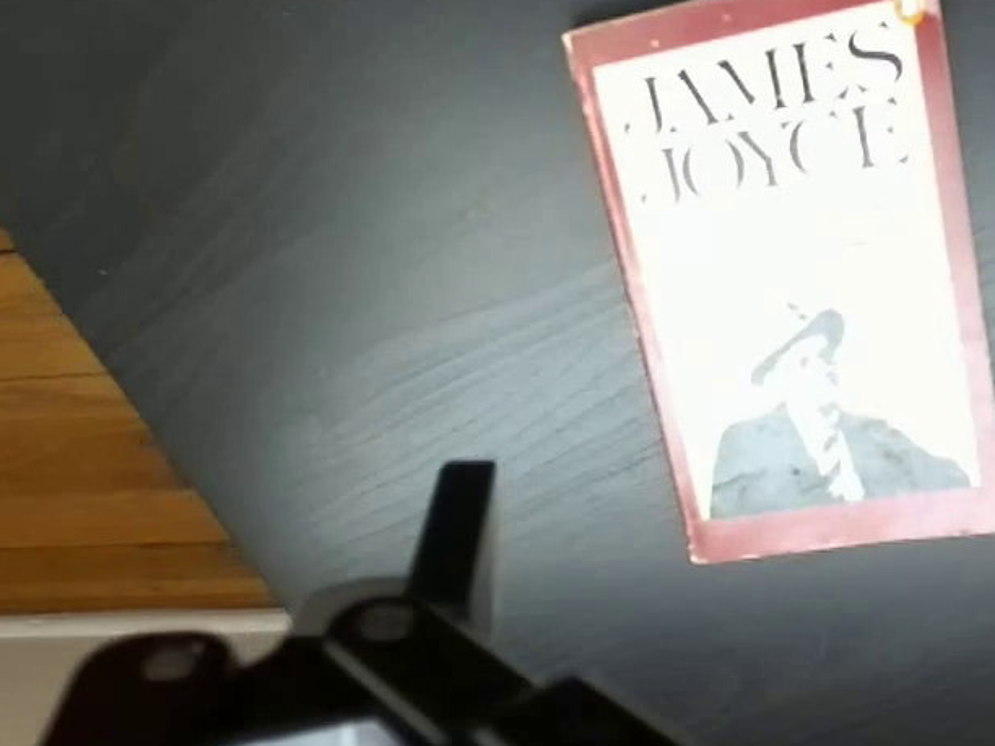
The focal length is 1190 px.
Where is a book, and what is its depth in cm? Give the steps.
Location: (792, 267)
Edge pixels: (625, 286), (971, 237)
Span in pixels = sqrt((971 - 625)^2 + (286 - 237)^2) = 349 px
Actual span: about 11.0 cm
Distance from the camera = focal length * actual span / span in pixels = 1190 * 11.0 / 349 = 37.5 cm
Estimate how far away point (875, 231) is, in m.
0.375
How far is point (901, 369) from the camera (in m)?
0.392
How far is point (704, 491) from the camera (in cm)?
41.9
